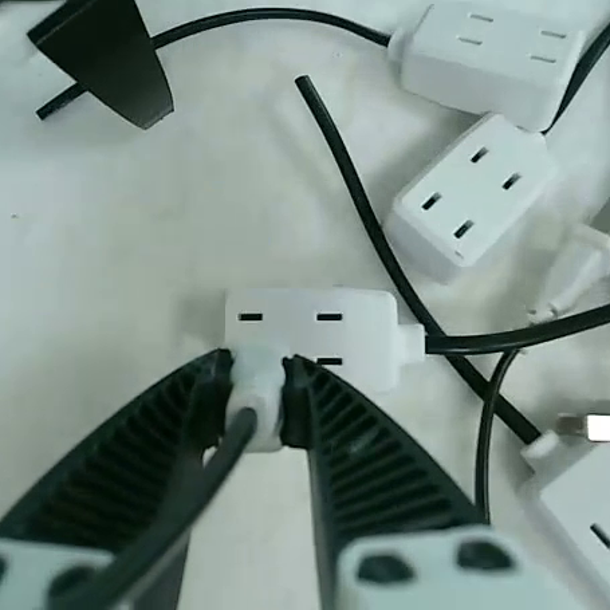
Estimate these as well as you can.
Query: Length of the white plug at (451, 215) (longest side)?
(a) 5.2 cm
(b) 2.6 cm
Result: a
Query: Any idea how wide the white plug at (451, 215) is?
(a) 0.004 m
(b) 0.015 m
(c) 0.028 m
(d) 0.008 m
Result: c
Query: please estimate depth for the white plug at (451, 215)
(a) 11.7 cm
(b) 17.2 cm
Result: b
